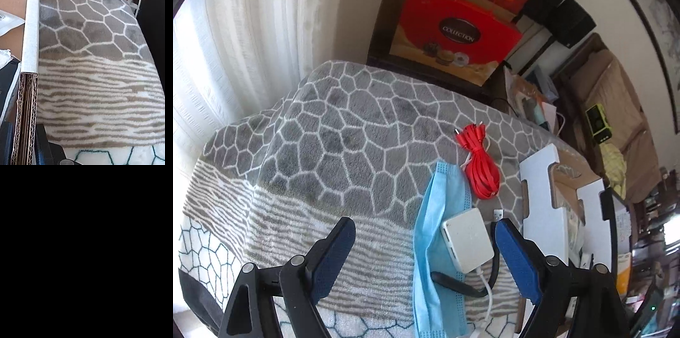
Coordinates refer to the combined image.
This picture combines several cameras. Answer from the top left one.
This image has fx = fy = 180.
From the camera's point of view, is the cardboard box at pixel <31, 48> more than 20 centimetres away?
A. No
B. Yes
A

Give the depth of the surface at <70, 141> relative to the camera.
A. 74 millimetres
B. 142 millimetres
B

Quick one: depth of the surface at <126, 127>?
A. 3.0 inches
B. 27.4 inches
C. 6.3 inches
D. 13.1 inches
C

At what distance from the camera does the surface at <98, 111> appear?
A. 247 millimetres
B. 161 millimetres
B

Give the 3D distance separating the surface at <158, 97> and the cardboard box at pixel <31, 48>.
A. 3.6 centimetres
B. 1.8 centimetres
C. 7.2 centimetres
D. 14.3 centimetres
D

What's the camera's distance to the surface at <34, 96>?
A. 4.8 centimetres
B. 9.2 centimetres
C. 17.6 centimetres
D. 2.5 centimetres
B

